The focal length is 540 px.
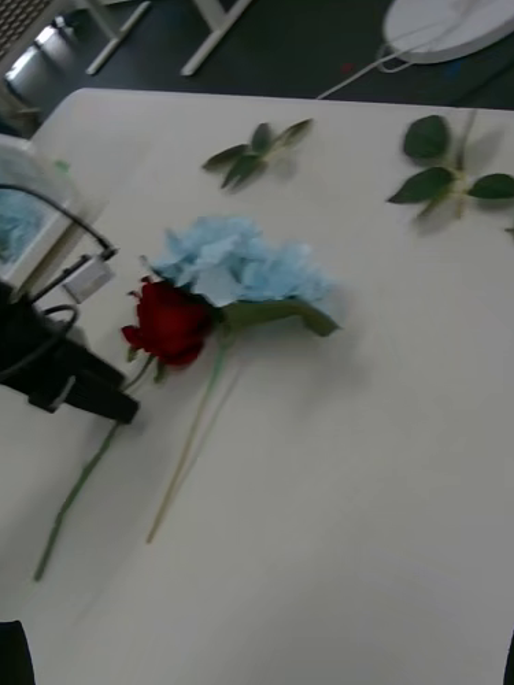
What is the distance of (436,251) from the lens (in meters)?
0.439

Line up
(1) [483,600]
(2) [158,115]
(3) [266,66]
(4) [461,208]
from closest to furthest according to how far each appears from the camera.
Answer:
1. (1) [483,600]
2. (4) [461,208]
3. (2) [158,115]
4. (3) [266,66]

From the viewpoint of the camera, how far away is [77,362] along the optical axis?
44.2cm

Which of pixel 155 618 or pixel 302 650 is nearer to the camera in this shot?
pixel 302 650

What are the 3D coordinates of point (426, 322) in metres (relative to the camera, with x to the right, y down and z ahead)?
(0.129, -0.015, 0.409)

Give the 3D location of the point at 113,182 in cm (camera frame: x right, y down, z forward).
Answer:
(-21.2, -23.5, 80.5)

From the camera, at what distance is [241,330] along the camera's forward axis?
49.9 cm

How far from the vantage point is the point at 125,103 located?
0.930m

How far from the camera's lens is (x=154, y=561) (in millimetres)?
426

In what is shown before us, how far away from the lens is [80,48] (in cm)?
347.9

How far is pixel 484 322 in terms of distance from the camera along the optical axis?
385 mm

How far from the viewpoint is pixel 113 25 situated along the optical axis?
313.0 cm

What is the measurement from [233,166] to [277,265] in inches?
10.27

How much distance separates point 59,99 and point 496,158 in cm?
334.5

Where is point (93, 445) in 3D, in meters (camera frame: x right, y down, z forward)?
(-0.163, 0.104, 0.534)

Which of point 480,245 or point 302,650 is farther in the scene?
point 480,245

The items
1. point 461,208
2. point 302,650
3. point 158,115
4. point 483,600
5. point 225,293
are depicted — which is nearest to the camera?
point 483,600

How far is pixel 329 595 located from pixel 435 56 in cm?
177.8

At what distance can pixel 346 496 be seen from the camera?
37.1 cm

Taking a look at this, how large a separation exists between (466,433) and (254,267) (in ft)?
0.642

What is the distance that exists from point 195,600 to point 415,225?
0.351 m

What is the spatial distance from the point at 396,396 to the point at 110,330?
1.169 feet

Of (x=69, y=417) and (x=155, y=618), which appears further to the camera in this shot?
(x=69, y=417)
